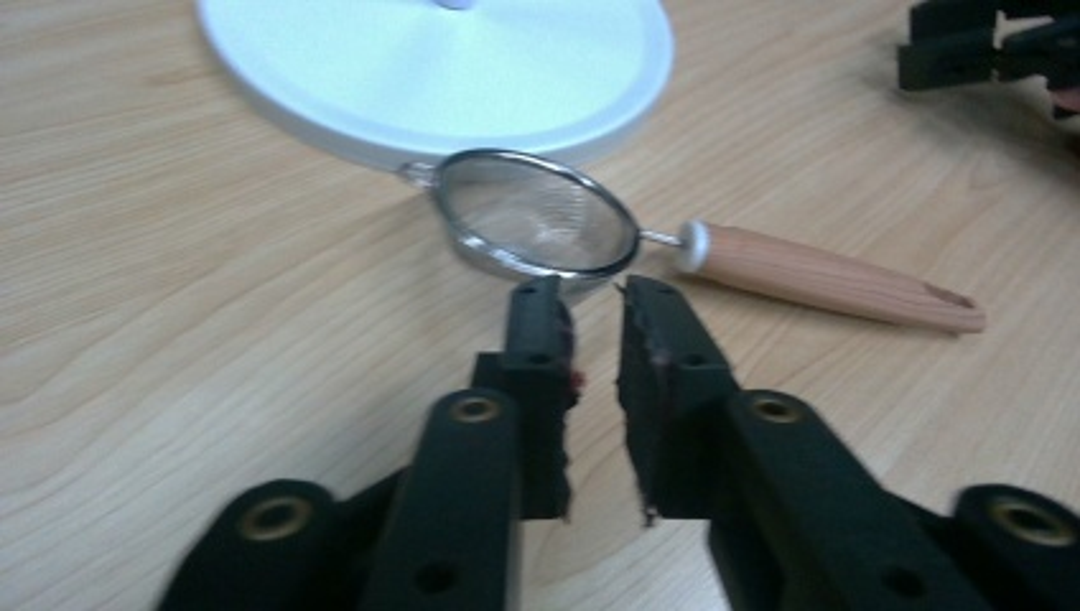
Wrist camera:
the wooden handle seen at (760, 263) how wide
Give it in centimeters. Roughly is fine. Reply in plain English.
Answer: The wooden handle seen at (760, 263) measures 2 cm across.
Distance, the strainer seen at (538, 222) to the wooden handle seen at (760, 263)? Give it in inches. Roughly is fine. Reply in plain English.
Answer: The distance separating the strainer seen at (538, 222) and the wooden handle seen at (760, 263) is roughly 3 in.
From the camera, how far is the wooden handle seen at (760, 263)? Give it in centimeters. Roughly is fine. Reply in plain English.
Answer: Measured from the camera, the wooden handle seen at (760, 263) is 19 cm away.
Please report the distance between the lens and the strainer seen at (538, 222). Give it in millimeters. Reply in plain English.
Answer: The camera sees the strainer seen at (538, 222) at a depth of 204 mm.
